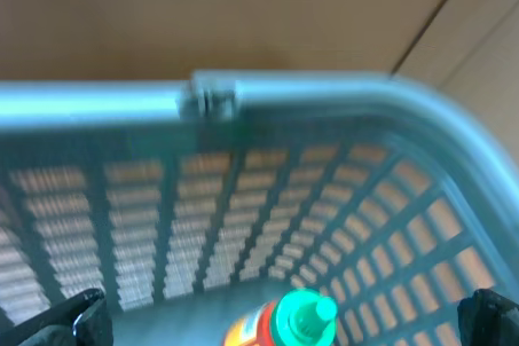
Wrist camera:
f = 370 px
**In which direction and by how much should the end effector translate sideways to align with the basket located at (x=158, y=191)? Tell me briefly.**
Probably 74 mm to the left.

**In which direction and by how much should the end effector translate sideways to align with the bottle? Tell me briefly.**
Probably 4 mm to the left.

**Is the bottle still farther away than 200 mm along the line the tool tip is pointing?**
no

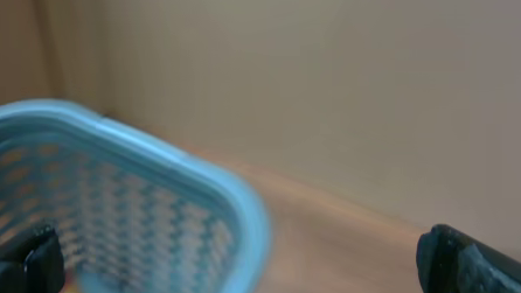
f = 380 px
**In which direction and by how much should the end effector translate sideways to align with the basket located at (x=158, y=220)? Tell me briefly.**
Probably 89 mm to the left.

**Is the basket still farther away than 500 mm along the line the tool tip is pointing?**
no

